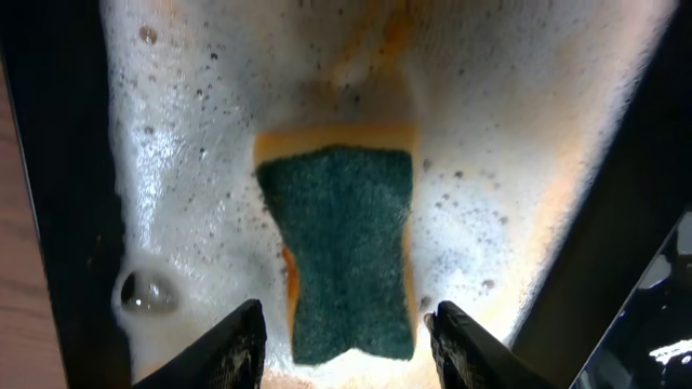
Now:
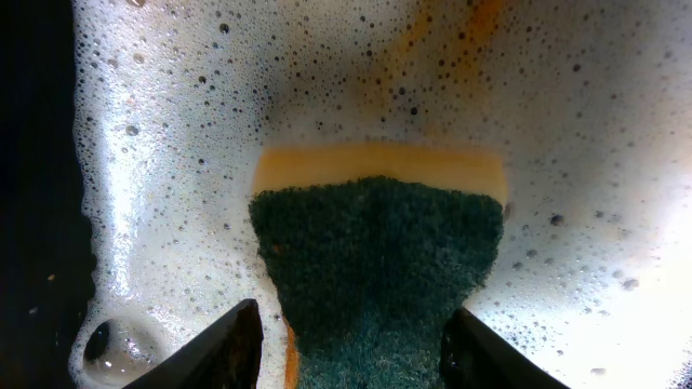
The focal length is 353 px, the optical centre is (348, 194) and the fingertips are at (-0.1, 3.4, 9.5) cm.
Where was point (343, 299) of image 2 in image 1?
[322, 229]
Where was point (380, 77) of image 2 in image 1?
[329, 80]
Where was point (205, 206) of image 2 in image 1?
[209, 183]
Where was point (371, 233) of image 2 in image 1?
[334, 182]
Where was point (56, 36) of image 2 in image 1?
[96, 68]
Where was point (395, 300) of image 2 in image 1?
[355, 227]
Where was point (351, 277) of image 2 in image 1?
[326, 213]
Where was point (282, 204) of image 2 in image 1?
[276, 168]
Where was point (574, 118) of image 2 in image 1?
[462, 105]
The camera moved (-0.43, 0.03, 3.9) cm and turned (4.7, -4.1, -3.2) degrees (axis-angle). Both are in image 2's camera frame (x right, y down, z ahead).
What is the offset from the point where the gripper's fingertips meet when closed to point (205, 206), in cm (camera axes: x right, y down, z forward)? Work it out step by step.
Same point in image 1: (209, 183)
Lens distortion: small
Without the rotation = (209, 183) rotated by (-4.7, 4.1, 3.2) degrees = (237, 205)
Parallax in x = 237 − 205 = 32 px
Pixels from centre = 237 − 348 = -111 px
Depth = (focal length × move right − pixels from centre × move ahead) / parallax = (353 × (-0.43) − (-111) × 3.9) / 32 = (-151.79 − (-432.9)) / 32 = 281.11 / 32 = 8.8 cm
Right of the camera = (x − centre x) × depth / focal length = (205 − 348) × 8.8 / 353 = -3.6 cm
Down from the camera = (y − centre y) × depth / focal length = (206 − 194) × 8.8 / 353 = 0.3 cm
Offset = (right, down, depth) − fingertips = (-3.6, 0.3, 8.8) − (-0.1, 3.4, 9.5) = (-3.5, -3.1, -0.7) cm
Between the fingers? no
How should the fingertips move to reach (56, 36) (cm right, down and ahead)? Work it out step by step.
Same point in image 1: (96, 68)
Lens distortion: small
Without the rotation = (96, 68) rotated by (-4.7, 4.1, 3.2) degrees = (144, 93)
Parallax in x = 144 − 56 = 88 px
Pixels from centre = 144 − 348 = -204 px
Depth = (focal length × move right − pixels from centre × move ahead) / parallax = (353 × (-0.43) − (-204) × 3.9) / 88 = (-151.79 − (-795.6)) / 88 = 643.81 / 88 = 7.3 cm
Right of the camera = (x − centre x) × depth / focal length = (56 − 348) × 7.3 / 353 = -6.0 cm
Down from the camera = (y − centre y) × depth / focal length = (36 − 194) × 7.3 / 353 = -3.3 cm
Offset = (right, down, depth) − fingertips = (-6.0, -3.3, 7.3) − (-0.1, 3.4, 9.5) = (-5.9, -6.7, -2.2) cm
Between the fingers? no
